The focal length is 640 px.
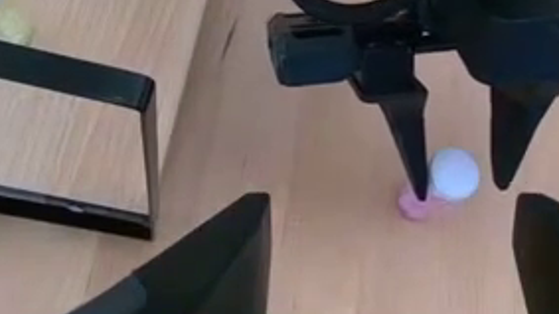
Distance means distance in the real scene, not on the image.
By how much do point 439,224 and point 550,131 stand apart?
10.6 cm

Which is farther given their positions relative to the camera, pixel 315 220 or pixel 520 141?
pixel 315 220

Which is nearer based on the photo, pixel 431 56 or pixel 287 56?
pixel 287 56

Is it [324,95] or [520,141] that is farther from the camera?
[324,95]

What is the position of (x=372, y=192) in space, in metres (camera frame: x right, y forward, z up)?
(0.056, 0.379, -0.021)

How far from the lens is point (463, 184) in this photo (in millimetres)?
321

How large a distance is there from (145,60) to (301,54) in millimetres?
106

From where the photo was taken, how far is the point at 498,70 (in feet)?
0.753

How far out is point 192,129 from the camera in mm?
376

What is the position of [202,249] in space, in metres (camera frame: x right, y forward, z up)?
(-0.010, 0.086, -0.012)

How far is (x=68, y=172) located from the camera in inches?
12.23

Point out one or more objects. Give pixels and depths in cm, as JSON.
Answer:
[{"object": "pink bottle", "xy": [439, 182], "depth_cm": 31.9}]

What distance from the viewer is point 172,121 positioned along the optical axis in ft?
1.077

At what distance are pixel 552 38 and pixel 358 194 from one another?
17.8cm

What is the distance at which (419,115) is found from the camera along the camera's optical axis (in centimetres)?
29.1

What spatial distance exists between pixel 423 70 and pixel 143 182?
0.199 metres

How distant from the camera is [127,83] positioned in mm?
184

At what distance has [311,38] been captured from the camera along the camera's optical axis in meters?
0.264
